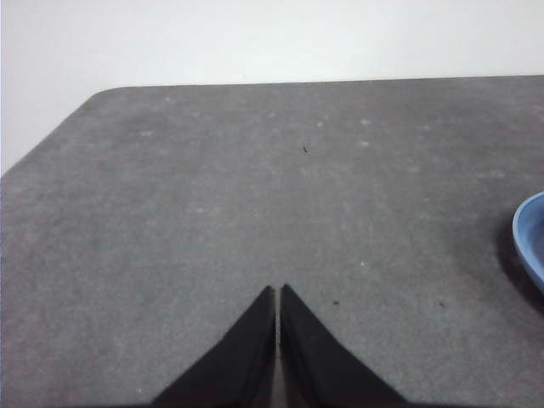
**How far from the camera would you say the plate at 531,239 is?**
Approx. 300 mm

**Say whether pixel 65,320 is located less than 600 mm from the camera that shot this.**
Yes

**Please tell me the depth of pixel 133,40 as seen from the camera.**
Approx. 643 mm

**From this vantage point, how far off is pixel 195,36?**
Approx. 645 mm

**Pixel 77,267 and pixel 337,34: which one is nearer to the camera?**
Pixel 77,267

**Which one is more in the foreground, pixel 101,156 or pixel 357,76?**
Pixel 101,156

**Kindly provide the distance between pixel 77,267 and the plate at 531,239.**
Approx. 354 mm

